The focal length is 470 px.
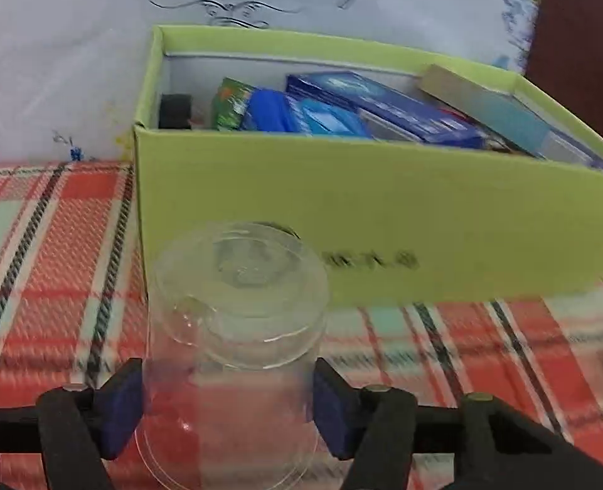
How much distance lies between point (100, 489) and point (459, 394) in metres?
0.169

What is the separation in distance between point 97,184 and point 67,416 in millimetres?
216

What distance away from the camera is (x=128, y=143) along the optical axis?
0.304 meters

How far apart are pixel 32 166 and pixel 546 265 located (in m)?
0.325

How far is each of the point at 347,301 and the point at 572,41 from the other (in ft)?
1.044

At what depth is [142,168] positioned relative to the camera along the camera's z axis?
14.9 centimetres

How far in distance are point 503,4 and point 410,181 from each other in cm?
22.9

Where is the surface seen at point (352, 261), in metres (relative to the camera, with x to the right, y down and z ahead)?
(0.022, 0.007, 0.199)

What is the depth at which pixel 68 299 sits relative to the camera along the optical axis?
0.622 ft

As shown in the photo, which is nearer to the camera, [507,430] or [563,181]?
[507,430]

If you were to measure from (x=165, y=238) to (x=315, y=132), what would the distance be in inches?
2.81

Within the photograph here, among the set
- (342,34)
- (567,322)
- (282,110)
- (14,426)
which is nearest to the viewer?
(14,426)

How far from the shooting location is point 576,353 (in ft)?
0.749

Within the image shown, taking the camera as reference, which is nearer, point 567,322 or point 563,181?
point 563,181

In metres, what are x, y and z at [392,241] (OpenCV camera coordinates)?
(0.039, -0.002, 0.196)

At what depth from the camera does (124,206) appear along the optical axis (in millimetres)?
252

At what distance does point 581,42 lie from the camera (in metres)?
0.331

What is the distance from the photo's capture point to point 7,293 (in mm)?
184

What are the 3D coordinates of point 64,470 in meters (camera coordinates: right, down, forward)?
(-0.037, 0.037, 0.061)

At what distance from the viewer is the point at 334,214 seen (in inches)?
7.08

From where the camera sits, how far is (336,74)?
28.2cm

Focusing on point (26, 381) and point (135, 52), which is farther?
point (135, 52)

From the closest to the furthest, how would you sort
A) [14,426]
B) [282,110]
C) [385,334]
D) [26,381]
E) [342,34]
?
[14,426], [26,381], [282,110], [385,334], [342,34]
